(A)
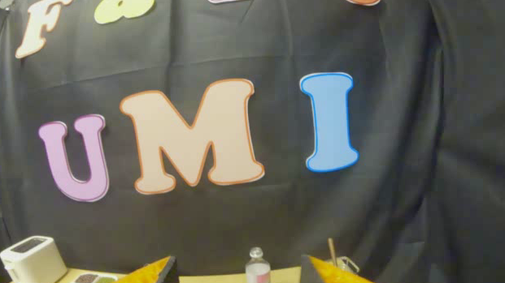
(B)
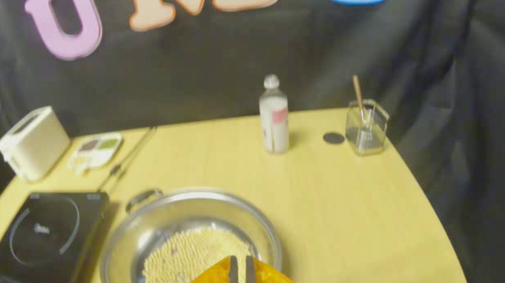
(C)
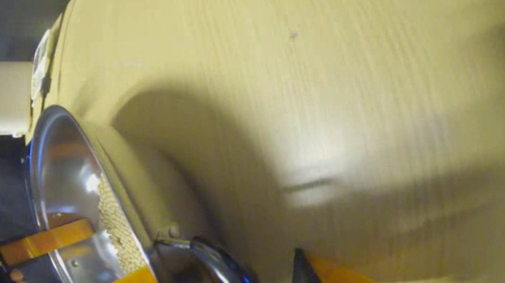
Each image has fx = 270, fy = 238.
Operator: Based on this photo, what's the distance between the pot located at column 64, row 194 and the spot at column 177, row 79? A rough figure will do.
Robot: Around 20 cm
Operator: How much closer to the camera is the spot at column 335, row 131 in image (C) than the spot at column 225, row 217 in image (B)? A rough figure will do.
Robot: 27 cm
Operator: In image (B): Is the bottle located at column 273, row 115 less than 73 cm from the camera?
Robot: Yes
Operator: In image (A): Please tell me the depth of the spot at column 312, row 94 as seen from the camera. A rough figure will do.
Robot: Around 79 cm
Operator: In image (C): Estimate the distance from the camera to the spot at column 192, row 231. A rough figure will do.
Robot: Around 12 cm
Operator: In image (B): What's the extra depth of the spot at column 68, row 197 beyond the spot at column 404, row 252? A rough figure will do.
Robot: Around 13 cm
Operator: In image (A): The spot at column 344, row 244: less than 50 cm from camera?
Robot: No
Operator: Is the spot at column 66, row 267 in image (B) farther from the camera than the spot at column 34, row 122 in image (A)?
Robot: No
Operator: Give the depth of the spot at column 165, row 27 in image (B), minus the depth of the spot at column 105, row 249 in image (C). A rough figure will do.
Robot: 34 cm
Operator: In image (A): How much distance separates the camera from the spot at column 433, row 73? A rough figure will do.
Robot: Around 80 cm
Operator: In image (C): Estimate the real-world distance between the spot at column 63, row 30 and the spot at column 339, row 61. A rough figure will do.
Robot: Around 51 cm
